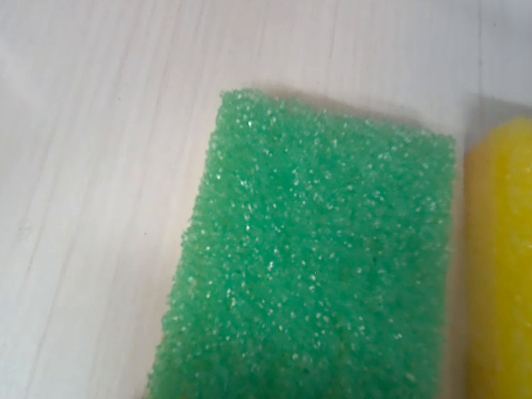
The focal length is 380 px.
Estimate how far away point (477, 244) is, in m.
0.115
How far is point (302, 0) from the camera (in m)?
0.141
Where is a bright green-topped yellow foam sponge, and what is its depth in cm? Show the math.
Pixel: (303, 320)
Endpoints: (163, 334), (433, 398)
Apparent size = √((433 − 163)² + (398 − 334)²) = 277 px
Physical size ≈ 6.6 cm
Depth = focal length × physical size / apparent size = 380 × 6.6 / 277 = 9.1 cm
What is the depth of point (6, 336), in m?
0.107
